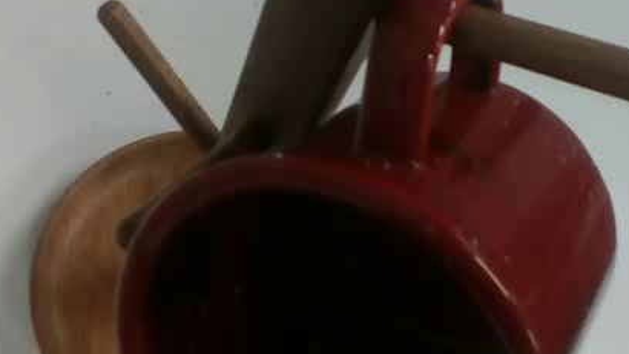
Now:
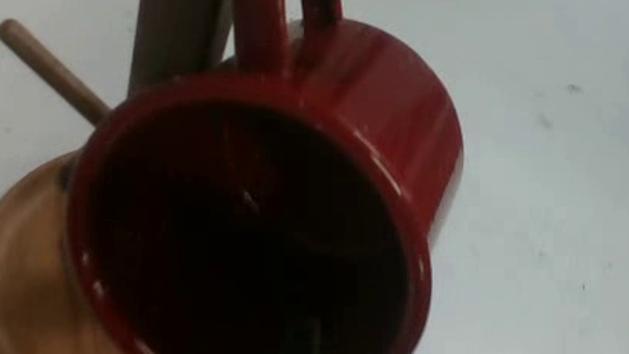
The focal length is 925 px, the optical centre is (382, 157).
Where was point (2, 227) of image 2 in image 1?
[80, 203]
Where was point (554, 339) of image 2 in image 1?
out of view
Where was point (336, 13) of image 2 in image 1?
[492, 79]
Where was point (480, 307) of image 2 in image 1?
out of view
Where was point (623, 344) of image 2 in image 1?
out of view
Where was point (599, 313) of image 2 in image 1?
out of view
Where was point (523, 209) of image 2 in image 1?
out of view
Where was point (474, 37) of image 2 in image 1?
out of view
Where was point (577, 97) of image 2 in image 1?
out of view
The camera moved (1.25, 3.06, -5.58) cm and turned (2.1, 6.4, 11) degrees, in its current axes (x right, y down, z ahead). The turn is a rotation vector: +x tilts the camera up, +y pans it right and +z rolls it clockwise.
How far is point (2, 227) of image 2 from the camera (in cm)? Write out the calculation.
In image 1: (80, 203)
Lens distortion: small
Corrected for the turn = (80, 203) rotated by (-2.1, -6.4, -11) degrees = (-21, 309)
Shift in y = 309 - 227 = 82 px
Pixels from centre = 309 - 157 = 152 px
Depth = (focal length * move down - pixels from centre * move ahead) / shift = (925 * 3.06 - 152 * (-5.58)) / 82 = (2830.5 - (-848.16)) / 82 = 3678.66 / 82 = 44.9 cm
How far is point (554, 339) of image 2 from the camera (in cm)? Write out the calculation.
In image 1: out of view, so can't triangulate
Estimated depth: about 53.6 cm
